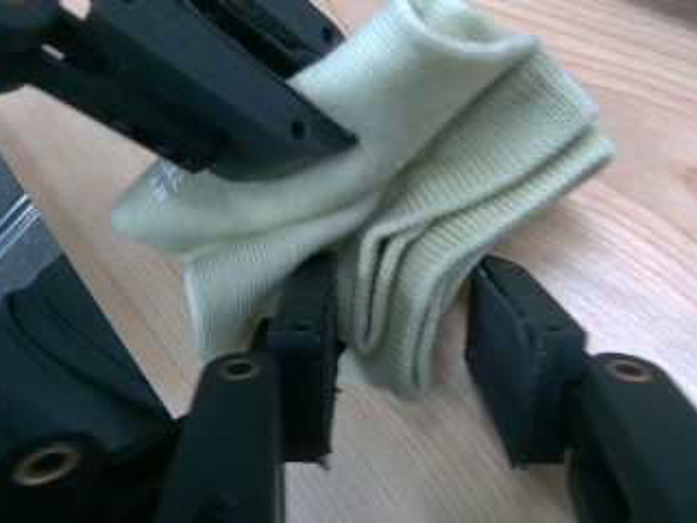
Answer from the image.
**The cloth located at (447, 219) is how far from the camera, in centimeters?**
8.3

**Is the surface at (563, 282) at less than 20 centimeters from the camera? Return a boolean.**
true

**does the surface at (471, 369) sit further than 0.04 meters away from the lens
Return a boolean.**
true

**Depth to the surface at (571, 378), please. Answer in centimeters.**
6.4

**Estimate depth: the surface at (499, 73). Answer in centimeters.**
7.2

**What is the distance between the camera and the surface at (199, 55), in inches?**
2.4

